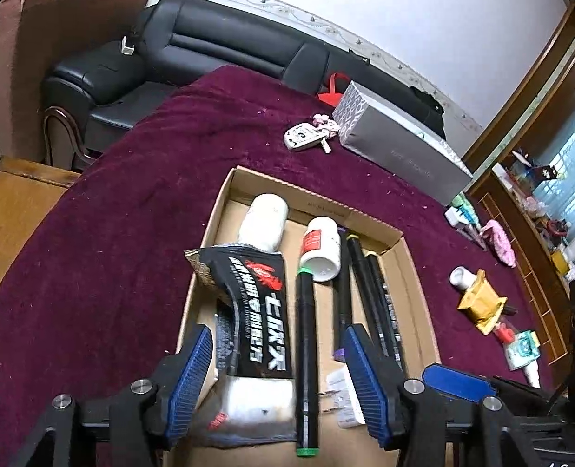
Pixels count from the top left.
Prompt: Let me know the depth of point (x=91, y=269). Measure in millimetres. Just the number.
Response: 154

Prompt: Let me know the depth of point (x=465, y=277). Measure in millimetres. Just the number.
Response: 353

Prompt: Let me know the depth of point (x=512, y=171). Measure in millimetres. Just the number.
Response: 1103

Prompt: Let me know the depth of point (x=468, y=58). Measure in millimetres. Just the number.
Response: 1265

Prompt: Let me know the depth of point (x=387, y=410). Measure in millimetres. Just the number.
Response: 65

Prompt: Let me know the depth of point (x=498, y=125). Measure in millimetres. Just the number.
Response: 1307

